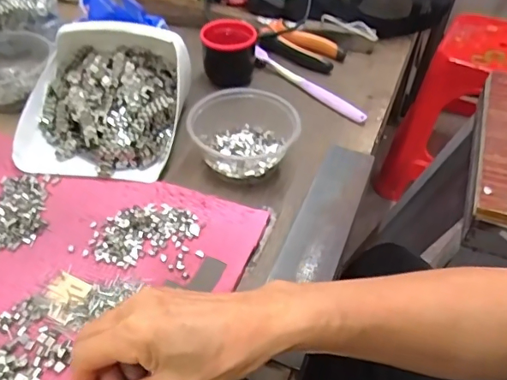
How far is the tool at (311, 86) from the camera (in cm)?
59.6
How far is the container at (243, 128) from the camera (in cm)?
50.1
